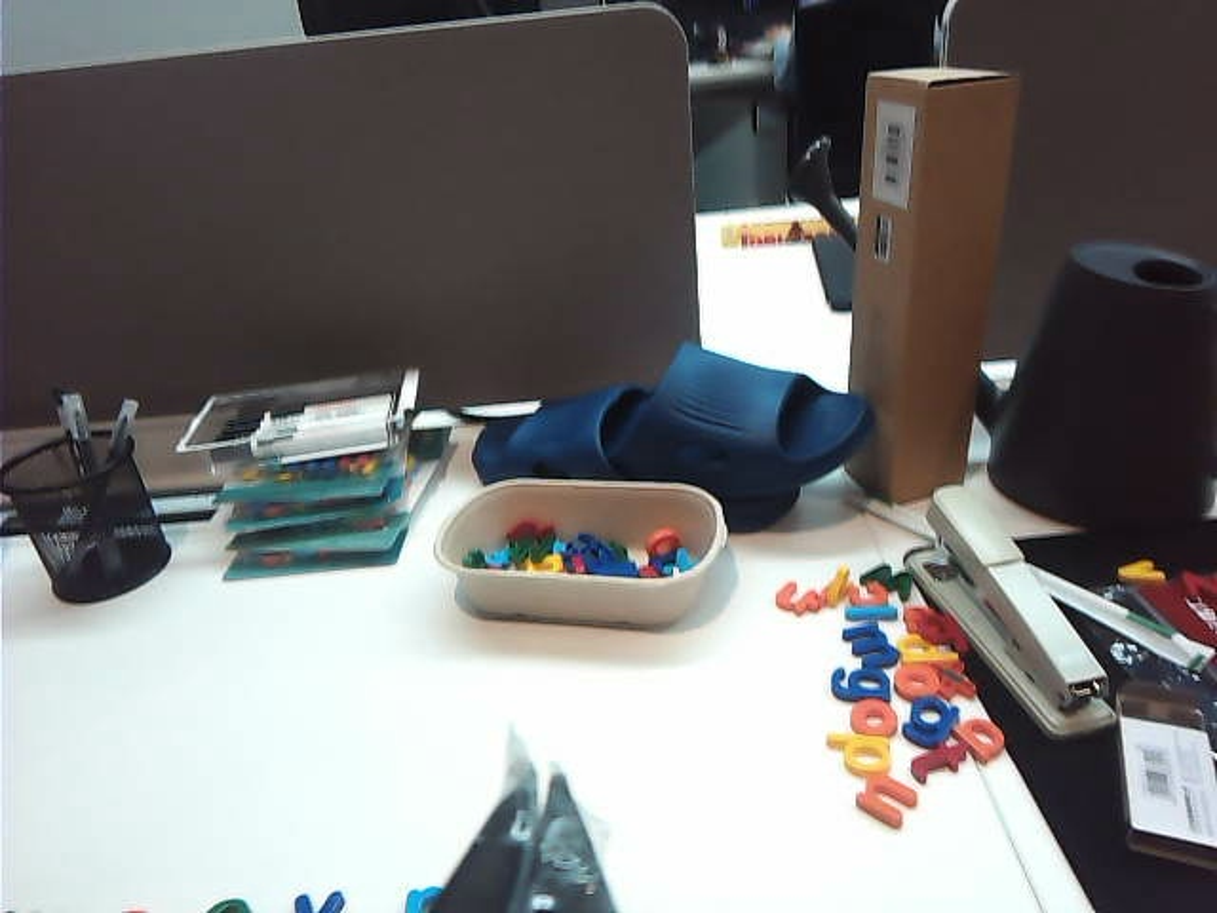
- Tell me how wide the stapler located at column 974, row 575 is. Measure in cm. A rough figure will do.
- 5 centimetres.
